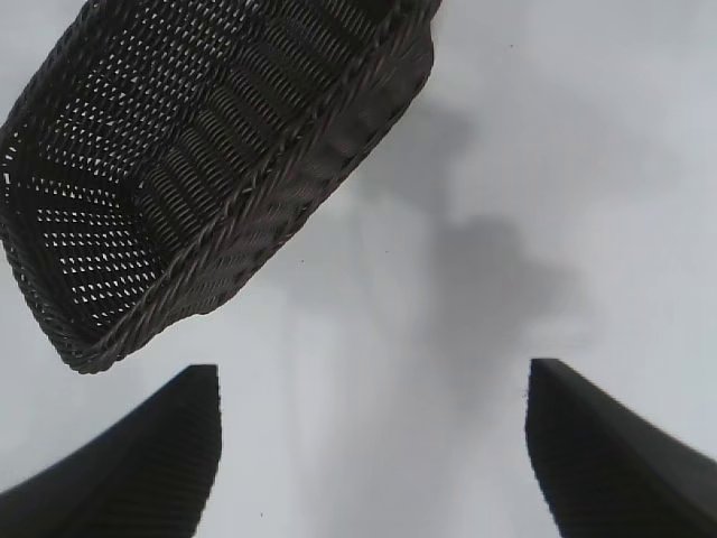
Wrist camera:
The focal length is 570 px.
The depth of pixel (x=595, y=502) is 9.2 cm.
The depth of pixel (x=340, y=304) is 33.2 cm.
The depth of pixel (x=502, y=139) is 31.6 cm.
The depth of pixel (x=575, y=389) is 10.2 cm.
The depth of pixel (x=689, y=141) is 27.7 cm.
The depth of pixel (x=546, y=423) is 11.1 cm.
